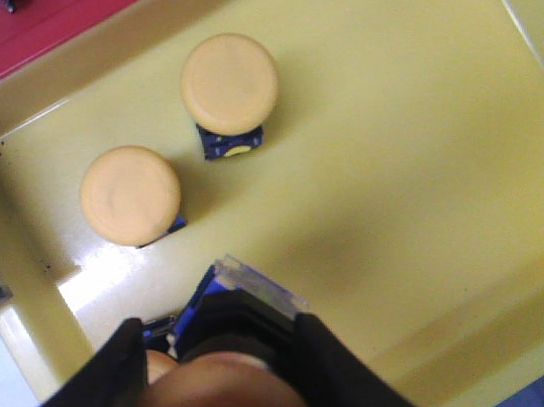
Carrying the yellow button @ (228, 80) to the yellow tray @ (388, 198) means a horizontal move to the right in the frame.
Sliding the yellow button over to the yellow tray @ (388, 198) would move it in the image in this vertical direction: down.
